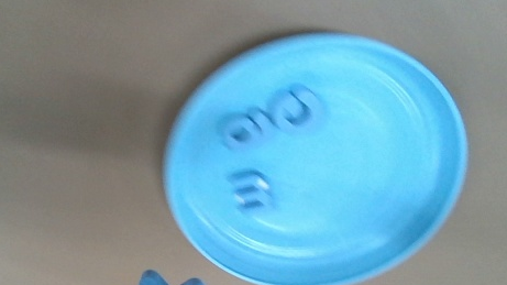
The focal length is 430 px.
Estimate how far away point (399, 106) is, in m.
0.28
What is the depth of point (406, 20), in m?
0.26
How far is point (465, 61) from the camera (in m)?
0.27
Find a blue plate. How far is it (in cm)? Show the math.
Position in the image: (316, 166)
Edges: (165, 161), (465, 161)
Apparent span = 465 − 165 = 300 px
True span ≈ 19.6 cm
Depth = focal length × true span ÷ apparent span = 430 × 19.6 ÷ 300 = 28.1 cm
